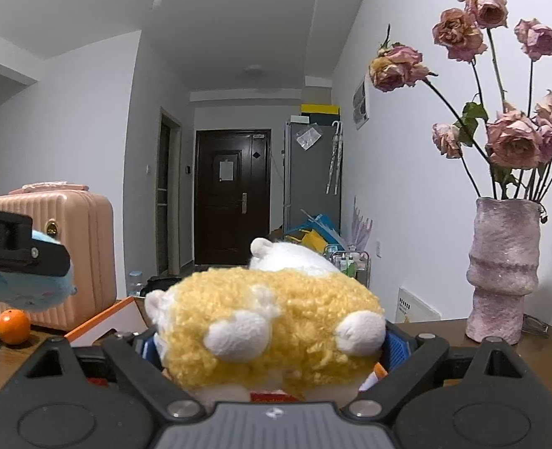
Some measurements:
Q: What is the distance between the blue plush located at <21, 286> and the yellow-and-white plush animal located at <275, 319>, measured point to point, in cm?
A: approx 14.6 cm
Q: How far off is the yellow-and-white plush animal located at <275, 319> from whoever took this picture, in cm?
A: I'd say 9.4 cm.
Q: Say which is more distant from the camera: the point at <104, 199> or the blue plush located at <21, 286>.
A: The point at <104, 199>.
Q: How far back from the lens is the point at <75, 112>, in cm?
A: 242.2 cm, roughly.
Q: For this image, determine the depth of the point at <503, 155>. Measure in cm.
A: The point at <503, 155> sits about 27.7 cm away.
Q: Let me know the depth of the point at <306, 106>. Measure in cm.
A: Maybe 304.4 cm.
